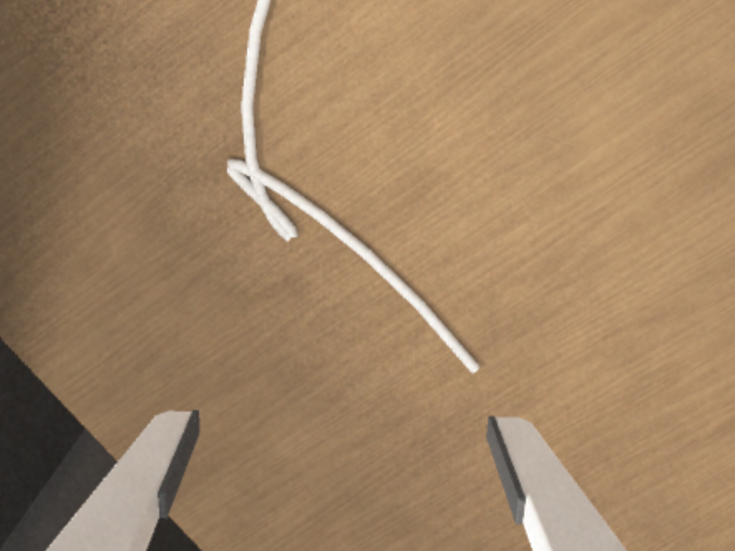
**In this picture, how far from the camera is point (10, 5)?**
34.1 cm

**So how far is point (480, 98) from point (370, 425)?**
22.6 cm

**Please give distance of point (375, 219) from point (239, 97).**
11.0 cm

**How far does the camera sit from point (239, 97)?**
36.2 cm

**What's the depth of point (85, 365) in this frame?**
41.5 cm

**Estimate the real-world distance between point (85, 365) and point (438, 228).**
24.7 cm

